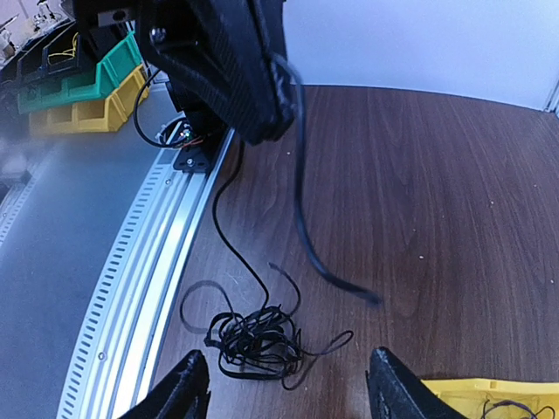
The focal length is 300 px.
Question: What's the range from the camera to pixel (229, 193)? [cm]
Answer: 41.7

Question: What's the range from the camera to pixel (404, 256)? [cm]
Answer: 32.9

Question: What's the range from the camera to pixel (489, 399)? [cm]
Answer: 20.7

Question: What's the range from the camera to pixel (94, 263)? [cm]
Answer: 36.9

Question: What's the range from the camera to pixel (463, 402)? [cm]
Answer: 21.8

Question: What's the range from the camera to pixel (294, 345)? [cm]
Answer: 28.5

